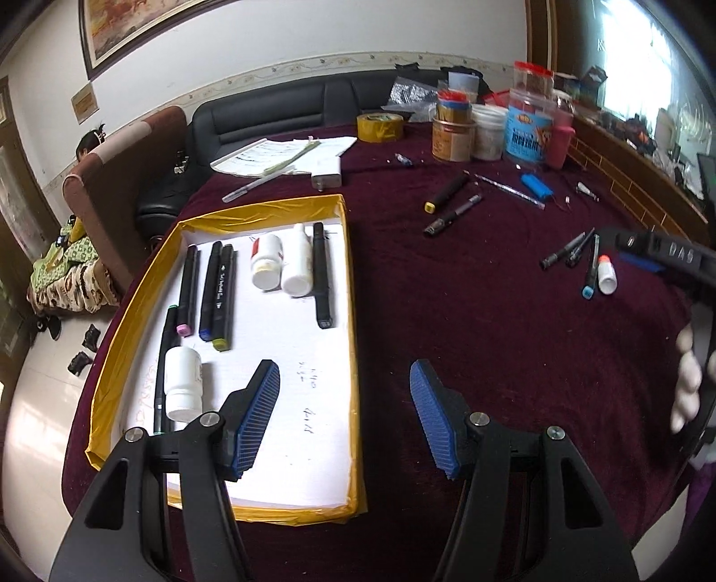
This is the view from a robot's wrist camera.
**Question:** whats closer to the camera the surface at (x=148, y=115) or the surface at (x=560, y=178)
Tell me briefly.
**Answer:** The surface at (x=560, y=178) is closer.

**Question:** whats closer to the camera the surface at (x=400, y=82) or the surface at (x=402, y=398)
Tell me briefly.
**Answer:** The surface at (x=402, y=398) is closer.

**Question:** whats closer to the camera the surface at (x=119, y=286) or the surface at (x=383, y=488)
Tell me briefly.
**Answer:** The surface at (x=383, y=488) is closer.

**Question:** What's the straight distance from the surface at (x=560, y=178) over to the surface at (x=383, y=488) in centimeters? Tell me briefly.
**Answer:** Looks like 61.8 centimetres.

